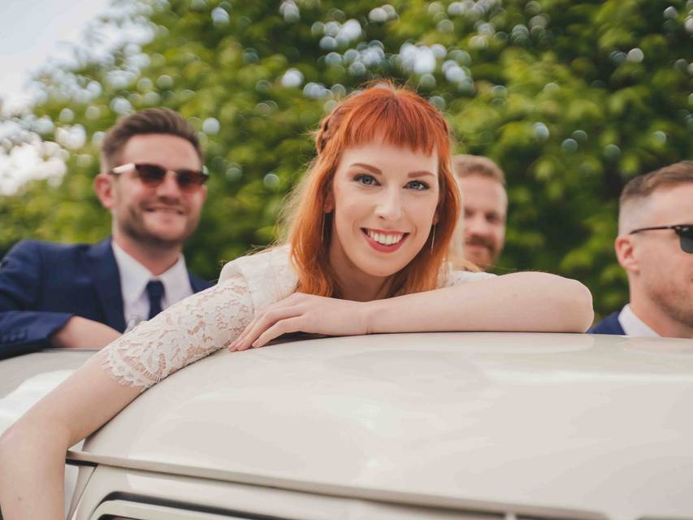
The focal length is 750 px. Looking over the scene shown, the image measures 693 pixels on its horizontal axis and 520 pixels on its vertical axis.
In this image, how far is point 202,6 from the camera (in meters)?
6.57

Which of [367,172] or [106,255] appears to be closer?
[367,172]

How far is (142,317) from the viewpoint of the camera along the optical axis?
3612 millimetres

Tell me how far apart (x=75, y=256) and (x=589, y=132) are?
3396 millimetres

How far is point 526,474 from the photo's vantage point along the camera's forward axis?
1.10 m

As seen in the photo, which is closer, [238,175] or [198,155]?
[198,155]

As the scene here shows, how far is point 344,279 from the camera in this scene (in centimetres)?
226

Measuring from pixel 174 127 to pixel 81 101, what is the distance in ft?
9.80

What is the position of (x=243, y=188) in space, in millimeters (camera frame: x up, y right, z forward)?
(563, -817, 5962)

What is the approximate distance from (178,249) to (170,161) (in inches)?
19.1

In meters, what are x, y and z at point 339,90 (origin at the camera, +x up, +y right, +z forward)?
(1.43, -0.06, 6.35)

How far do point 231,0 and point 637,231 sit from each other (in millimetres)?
4381

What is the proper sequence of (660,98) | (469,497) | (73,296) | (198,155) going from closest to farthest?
1. (469,497)
2. (73,296)
3. (198,155)
4. (660,98)

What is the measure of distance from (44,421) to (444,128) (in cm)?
141

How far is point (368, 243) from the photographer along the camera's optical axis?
2.08m

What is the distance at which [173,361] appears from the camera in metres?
1.67

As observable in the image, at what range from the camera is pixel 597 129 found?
5135mm

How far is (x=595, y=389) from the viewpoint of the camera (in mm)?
1222

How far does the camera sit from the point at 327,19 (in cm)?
656

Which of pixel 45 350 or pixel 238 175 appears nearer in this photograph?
pixel 45 350

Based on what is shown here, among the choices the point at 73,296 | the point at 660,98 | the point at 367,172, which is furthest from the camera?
the point at 660,98

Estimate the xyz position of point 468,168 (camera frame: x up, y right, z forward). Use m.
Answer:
(0.53, 0.71, 4.35)

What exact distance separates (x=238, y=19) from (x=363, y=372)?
18.6ft
